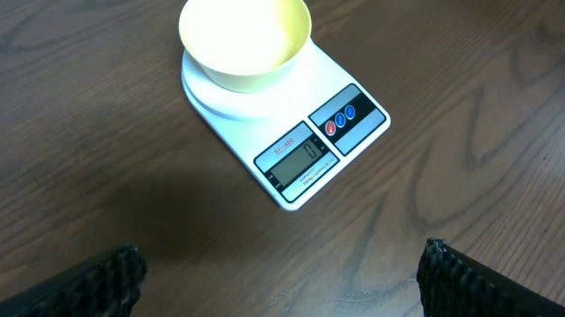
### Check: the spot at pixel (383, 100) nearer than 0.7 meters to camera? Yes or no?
yes

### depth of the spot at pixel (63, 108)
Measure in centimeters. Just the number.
31.5

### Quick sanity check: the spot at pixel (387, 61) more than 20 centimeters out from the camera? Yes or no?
yes

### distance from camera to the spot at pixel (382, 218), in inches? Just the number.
11.0

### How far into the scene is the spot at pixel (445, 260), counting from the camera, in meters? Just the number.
0.085

